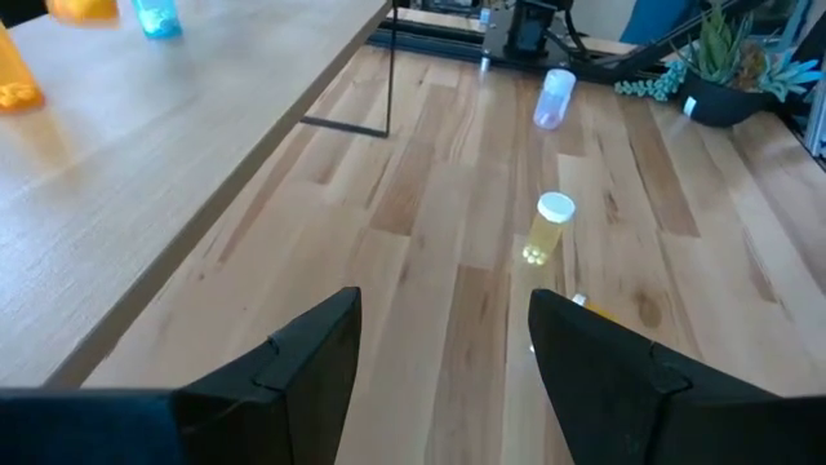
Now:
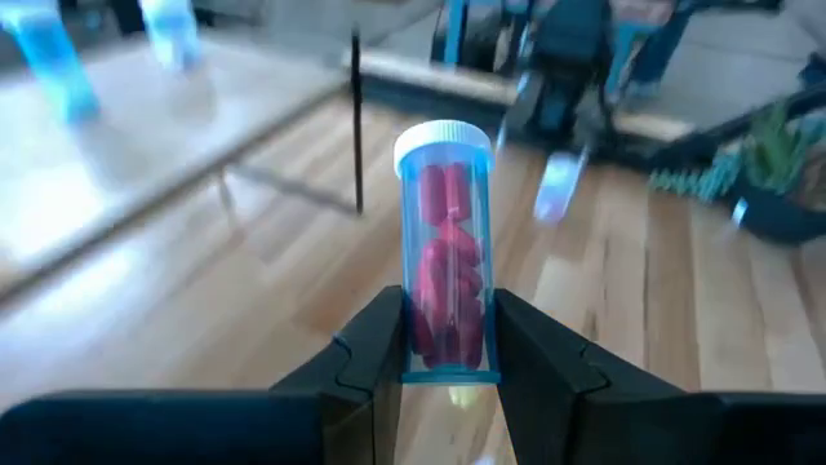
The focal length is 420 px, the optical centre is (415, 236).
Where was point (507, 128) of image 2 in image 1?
[489, 53]
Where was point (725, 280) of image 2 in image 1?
[691, 155]
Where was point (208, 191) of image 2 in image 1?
hidden
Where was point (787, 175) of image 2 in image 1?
[730, 64]
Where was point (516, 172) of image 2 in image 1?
[507, 90]
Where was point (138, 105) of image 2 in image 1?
[216, 24]
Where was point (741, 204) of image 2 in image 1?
[690, 99]
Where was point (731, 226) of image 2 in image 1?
[683, 118]
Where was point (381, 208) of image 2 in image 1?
[405, 129]
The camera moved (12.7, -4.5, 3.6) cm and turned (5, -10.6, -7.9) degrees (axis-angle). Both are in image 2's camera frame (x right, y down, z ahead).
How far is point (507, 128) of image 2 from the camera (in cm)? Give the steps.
Match in image 1: (489, 53)
Lens distortion: small
With the camera's turn undone = (489, 53) rotated by (-5, 10.6, 7.9) degrees = (592, 104)
Parallax in x = 592 − 507 = 85 px
Pixels from centre = 592 − 415 = 177 px
Depth = (focal length × move right − pixels from centre × move ahead) ÷ parallax = (420 × 12.7 − 177 × 3.6) ÷ 85 = (5334 − 637.2) ÷ 85 = 4696.8 ÷ 85 = 55.3 cm
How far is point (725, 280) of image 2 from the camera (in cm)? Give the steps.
Match in image 1: (691, 155)
Lens distortion: small
With the camera's turn undone = (691, 155) rotated by (-5, 10.6, 7.9) degrees = (823, 233)
Parallax in x = 823 − 725 = 98 px
Pixels from centre = 823 − 415 = 408 px
Depth = (focal length × move right − pixels from centre × move ahead) ÷ parallax = (420 × 12.7 − 408 × 3.6) ÷ 98 = (5334 − 1468.8) ÷ 98 = 3865.2 ÷ 98 = 39.4 cm
